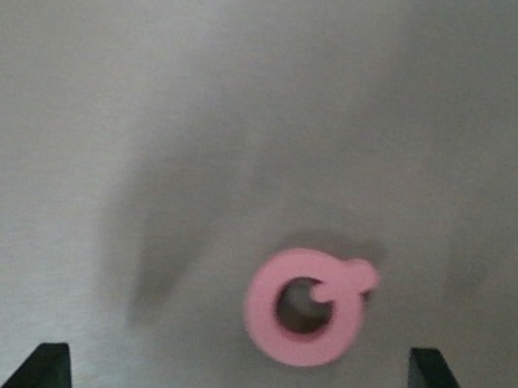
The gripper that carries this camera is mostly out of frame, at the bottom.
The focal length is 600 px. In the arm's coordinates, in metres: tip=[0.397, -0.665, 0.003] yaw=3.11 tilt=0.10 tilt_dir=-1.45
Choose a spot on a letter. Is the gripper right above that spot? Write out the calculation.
Letter: pixel (307, 311)
Going straight down, the gripper lands at: (243, 363)
Offset right in the image ≈ 0.020 m
Offset up in the image ≈ 0.016 m
Image right, in the arm's axes = (cos(yaw), sin(yaw)) = (cos(3.11), sin(3.11)) = (-1.000, 0.032)
Image up, in the arm's axes = (-sin(yaw), cos(yaw)) = (-0.032, -1.000)
Move = offset right × image right + offset up × image up = 0.020 × (-1.000, 0.032) + 0.016 × (-0.032, -1.000) = (-0.021, -0.015) m
Goal = tip + move = (0.397, -0.665) + (-0.021, -0.015) = (0.376, -0.680) m
Distance to move = √((-0.021)² + (-0.015)²) = 0.026 m
Lined up (within 0.02 m)? 0.026 ≥ 0.02, so no
